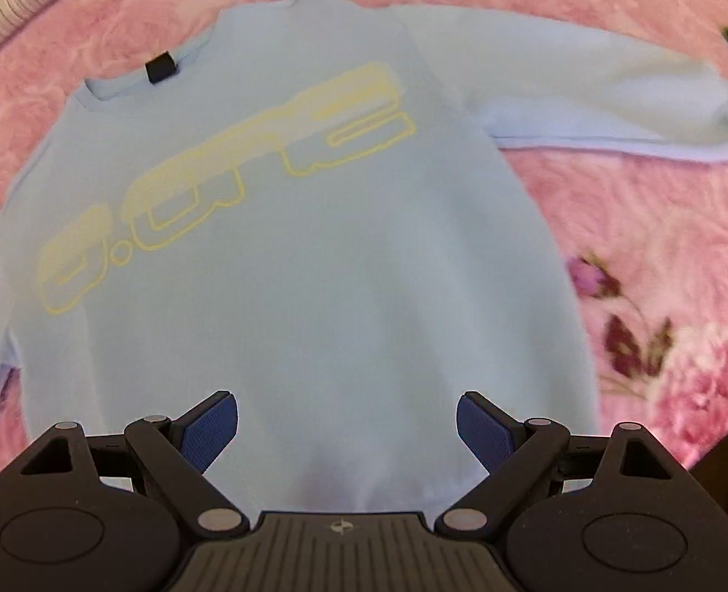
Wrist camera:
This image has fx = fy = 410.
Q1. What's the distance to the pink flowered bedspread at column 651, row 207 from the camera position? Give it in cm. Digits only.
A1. 27.8

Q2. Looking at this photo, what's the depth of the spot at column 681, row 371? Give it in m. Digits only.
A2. 0.245

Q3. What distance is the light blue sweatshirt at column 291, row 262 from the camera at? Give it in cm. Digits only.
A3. 30.2

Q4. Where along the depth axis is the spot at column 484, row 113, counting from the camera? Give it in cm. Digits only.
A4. 30.7

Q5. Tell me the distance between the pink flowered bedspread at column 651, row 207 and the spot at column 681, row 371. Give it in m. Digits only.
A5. 0.135

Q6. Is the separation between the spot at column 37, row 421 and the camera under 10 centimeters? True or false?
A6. False

